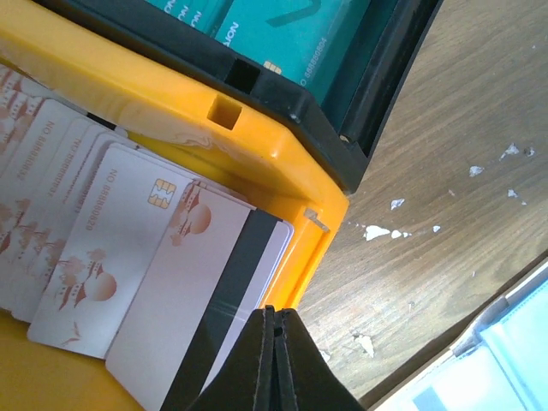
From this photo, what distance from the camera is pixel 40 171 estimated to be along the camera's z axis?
13.6 centimetres

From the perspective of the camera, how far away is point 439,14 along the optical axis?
6.86 inches

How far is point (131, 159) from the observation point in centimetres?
14.0

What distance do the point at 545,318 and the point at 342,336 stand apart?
11.8 centimetres

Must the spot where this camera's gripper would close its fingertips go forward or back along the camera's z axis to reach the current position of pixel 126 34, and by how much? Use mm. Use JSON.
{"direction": "back", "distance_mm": 19}

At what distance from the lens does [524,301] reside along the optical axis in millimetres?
182

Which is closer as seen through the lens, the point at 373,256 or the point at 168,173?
the point at 168,173

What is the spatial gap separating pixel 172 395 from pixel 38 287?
71 mm

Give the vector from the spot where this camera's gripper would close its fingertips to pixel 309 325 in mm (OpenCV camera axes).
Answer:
(18, 25, 75)

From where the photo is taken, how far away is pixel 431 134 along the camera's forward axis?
0.176m

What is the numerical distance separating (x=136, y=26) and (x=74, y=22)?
0.014 m

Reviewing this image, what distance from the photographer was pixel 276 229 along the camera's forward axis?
119 mm

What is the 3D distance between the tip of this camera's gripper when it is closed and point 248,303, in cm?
2.4

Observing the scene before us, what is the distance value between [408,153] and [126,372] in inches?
6.55

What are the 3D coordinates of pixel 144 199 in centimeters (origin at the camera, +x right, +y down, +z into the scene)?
(-5.4, -0.4, 14.2)

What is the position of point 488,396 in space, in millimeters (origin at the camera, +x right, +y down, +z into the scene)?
(117, 101, 180)

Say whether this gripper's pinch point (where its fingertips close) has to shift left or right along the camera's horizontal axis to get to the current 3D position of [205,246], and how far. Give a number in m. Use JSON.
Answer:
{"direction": "left", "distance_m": 0.027}

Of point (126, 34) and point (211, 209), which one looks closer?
point (126, 34)

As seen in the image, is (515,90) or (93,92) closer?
(93,92)

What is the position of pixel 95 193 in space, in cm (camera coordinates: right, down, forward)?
(-7.3, -0.6, 13.8)

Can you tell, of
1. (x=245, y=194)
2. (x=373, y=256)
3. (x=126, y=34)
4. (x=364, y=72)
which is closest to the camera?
(x=126, y=34)

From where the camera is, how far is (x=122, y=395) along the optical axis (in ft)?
0.431

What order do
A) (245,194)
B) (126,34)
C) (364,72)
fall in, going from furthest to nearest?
(245,194) → (364,72) → (126,34)

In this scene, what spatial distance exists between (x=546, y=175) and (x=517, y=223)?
0.032 meters

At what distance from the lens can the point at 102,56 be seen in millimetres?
77

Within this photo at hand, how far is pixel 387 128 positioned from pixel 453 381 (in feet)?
0.453

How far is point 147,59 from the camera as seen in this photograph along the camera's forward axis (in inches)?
3.08
